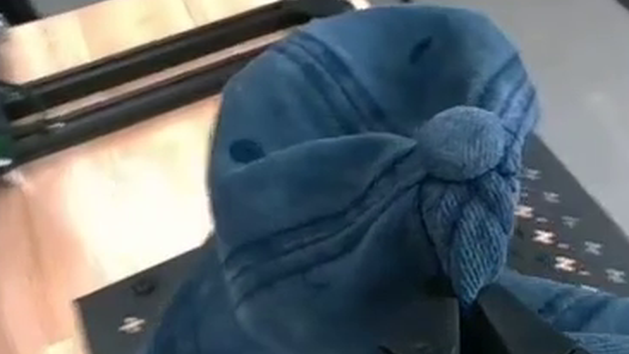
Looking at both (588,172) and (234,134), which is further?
(588,172)

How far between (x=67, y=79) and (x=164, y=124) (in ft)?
0.324

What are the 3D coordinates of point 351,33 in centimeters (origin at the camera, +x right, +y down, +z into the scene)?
(1.0, -3.7, 14.6)

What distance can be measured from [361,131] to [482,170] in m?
0.039

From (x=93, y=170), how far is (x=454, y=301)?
18.23 inches

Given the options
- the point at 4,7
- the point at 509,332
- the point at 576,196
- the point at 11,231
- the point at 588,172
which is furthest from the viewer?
the point at 588,172

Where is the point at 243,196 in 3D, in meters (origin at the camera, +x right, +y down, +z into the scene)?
(-0.016, 0.005, 0.135)

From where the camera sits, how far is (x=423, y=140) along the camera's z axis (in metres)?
0.112

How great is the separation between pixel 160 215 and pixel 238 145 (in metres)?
0.344

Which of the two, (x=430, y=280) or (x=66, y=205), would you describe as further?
(x=66, y=205)

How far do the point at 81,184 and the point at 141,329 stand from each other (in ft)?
0.933

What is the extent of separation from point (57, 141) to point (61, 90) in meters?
0.056

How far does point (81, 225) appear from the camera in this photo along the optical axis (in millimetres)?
470

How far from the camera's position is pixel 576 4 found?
71.45 inches

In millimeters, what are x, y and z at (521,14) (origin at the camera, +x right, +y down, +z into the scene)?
(698, -550, 1811)

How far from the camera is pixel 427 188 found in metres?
0.109

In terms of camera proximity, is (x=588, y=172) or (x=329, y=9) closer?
(x=329, y=9)

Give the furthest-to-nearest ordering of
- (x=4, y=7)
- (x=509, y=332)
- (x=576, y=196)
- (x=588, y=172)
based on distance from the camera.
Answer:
1. (x=588, y=172)
2. (x=4, y=7)
3. (x=576, y=196)
4. (x=509, y=332)

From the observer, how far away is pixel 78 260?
0.451 metres

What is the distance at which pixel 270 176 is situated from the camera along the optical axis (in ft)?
0.432

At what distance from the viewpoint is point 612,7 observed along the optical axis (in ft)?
5.874

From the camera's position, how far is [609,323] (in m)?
0.118

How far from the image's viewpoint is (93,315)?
0.822 ft
